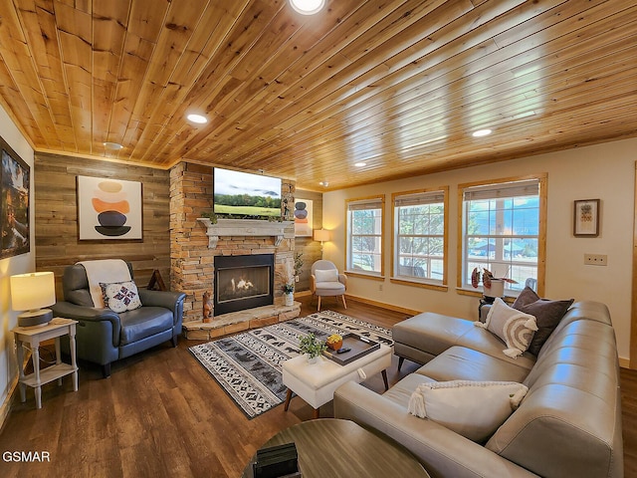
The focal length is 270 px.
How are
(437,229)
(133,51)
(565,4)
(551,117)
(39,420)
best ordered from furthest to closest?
(437,229)
(551,117)
(39,420)
(133,51)
(565,4)

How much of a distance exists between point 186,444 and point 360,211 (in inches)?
188

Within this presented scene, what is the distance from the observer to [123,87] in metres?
1.94

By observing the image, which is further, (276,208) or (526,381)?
(276,208)

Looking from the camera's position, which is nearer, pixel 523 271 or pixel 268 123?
pixel 268 123

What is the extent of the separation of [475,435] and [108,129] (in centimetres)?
374

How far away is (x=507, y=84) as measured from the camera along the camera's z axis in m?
1.89

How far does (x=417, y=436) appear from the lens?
1.10 meters

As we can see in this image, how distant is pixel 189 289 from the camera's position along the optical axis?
12.7 ft

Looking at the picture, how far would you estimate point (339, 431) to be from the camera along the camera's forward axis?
121 centimetres

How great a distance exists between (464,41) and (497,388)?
1.72 m

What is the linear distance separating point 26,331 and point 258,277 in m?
2.78

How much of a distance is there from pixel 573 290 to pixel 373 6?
3796 millimetres

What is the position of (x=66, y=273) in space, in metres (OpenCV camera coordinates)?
(-2.85, 0.39, 3.09)

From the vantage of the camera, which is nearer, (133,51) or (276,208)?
(133,51)

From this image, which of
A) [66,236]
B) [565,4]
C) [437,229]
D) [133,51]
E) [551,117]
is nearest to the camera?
[565,4]

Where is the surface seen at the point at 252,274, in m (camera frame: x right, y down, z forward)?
(-1.11, 0.59, 4.59)

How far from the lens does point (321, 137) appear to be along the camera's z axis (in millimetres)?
2957

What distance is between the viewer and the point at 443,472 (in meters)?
1.02

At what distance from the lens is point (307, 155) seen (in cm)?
363

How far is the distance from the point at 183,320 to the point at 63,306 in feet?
4.37

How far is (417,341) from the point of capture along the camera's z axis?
2.63 meters

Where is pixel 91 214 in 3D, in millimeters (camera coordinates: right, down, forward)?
(-3060, -328, 3686)
